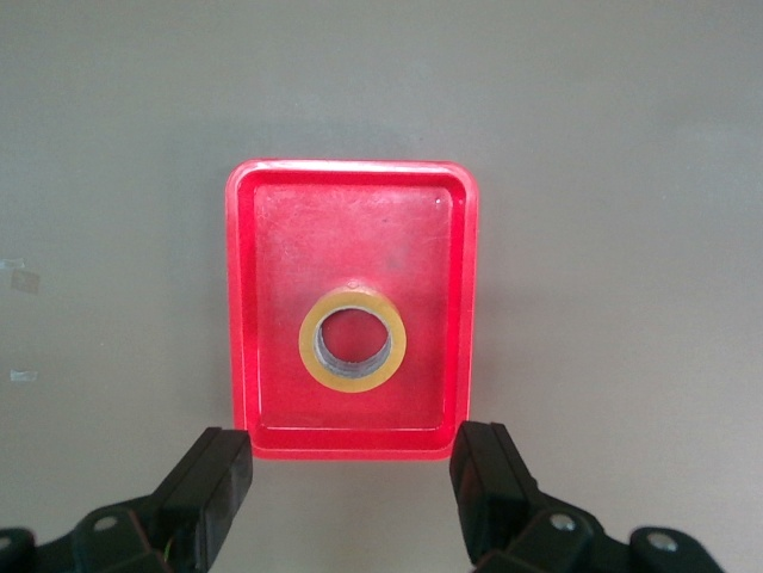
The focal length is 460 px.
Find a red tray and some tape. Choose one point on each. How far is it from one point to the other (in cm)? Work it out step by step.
Red tray: pixel (329, 238), depth ≈ 51.5 cm
Tape: pixel (340, 375), depth ≈ 49.6 cm
Gap in the image plane ≈ 15.0 cm
Depth gap = 51.5 − 49.6 = 1.9 cm
Distance = √(gap in the image plane² + depth gap²) = √(15.0² + 1.9²) = 15.1 cm
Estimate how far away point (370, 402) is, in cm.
54.6
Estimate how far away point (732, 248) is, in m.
0.53
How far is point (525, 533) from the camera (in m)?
0.11
